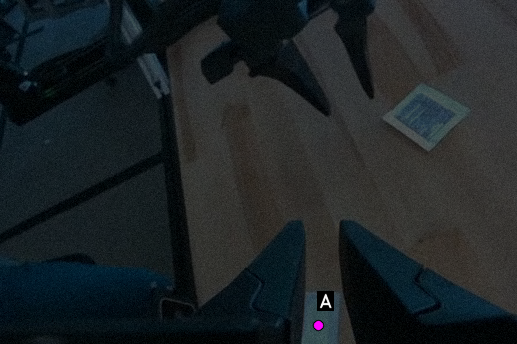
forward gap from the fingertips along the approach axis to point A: 135 mm
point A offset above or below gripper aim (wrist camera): 153 mm down
